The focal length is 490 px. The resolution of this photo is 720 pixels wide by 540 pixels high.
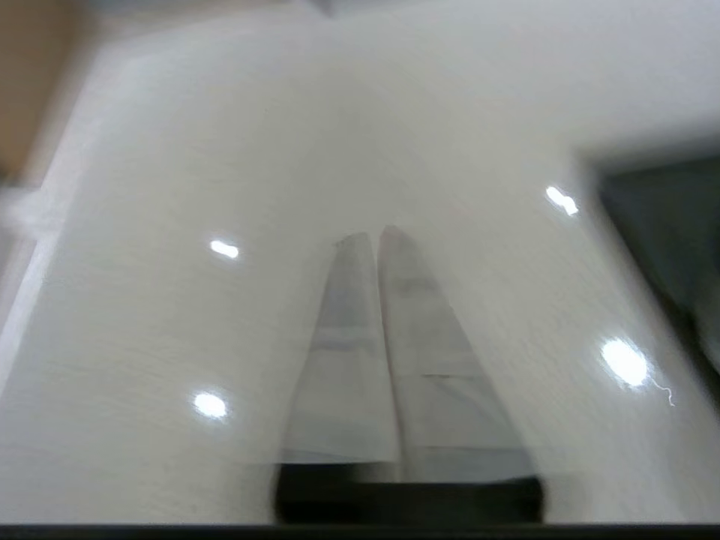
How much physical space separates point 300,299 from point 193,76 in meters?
0.325

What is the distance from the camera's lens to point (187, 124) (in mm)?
472

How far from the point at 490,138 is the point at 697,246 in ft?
0.539

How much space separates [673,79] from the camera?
402mm

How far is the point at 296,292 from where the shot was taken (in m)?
0.342

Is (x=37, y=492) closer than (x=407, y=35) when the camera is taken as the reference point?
Yes

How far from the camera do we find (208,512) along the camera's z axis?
10.41 inches

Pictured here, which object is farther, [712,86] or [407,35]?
[407,35]

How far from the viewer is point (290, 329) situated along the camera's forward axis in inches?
12.81

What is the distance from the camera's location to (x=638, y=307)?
30.4cm

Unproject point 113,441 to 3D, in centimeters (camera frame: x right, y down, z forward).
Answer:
(-15.5, 10.8, 29.3)

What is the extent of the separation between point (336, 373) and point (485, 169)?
0.648 feet

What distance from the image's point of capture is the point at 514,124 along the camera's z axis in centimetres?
40.5

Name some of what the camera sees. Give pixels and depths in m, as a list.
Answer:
- tray (674, 203): 0.335 m

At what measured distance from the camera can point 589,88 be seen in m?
0.413

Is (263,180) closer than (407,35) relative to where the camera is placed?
Yes

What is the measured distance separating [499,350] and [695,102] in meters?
0.259

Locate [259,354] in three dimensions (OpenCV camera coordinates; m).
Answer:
(-0.068, 0.056, 0.318)
